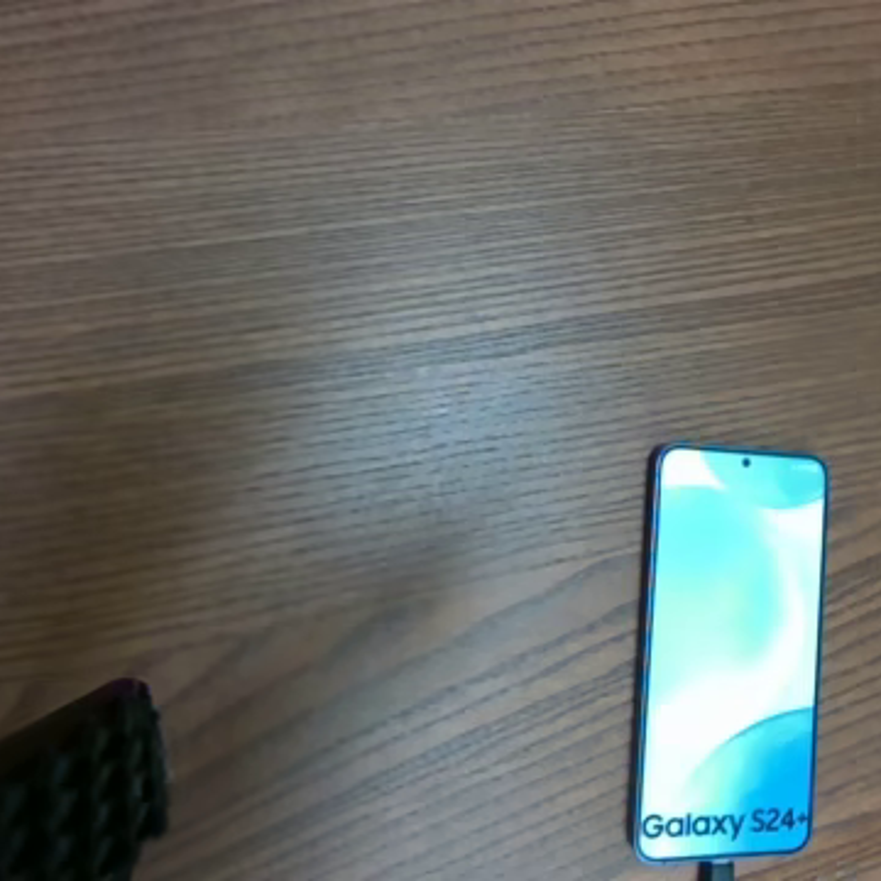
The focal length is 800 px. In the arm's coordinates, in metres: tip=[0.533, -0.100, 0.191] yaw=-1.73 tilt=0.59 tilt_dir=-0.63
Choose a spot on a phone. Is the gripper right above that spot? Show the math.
Phone: pixel (735, 512)
Spot straight below the gripper: (385, 568)
Error right in the image ~ 0.133 m
Error up in the image ~ 0.019 m
Image right, in the arm's axes = (cos(yaw), sin(yaw)) = (cos(-1.73), sin(-1.73)) = (-0.159, -0.987)
Image up, in the arm's axes = (-sin(yaw), cos(yaw)) = (0.987, -0.159)
Move = error right * image right + error up * image up = 0.133 * (-0.159, -0.987) + 0.019 * (0.987, -0.159) = (-0.002, -0.134) m
Goal = tip + move = (0.533, -0.100) + (-0.002, -0.134) = (0.531, -0.234) m
Length of the move = sqrt((-0.002)**2 + (-0.134)**2) = 0.134 m
Lined up (within 0.02 m)? 0.134 >= 0.02, so no
